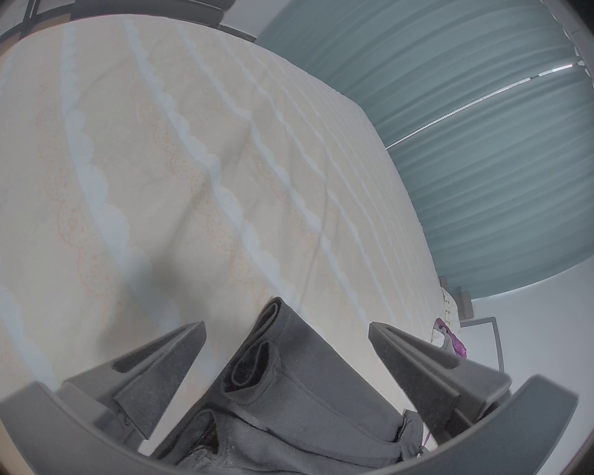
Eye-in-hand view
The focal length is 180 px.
Between point 361,198 and point 235,243, which is further from where the shot was taken?
point 361,198

Between point 441,273 and point 259,88, which is further from where the shot was taken?
point 441,273

Between point 171,91 and point 169,283, which is further from where the shot was taken?
point 171,91

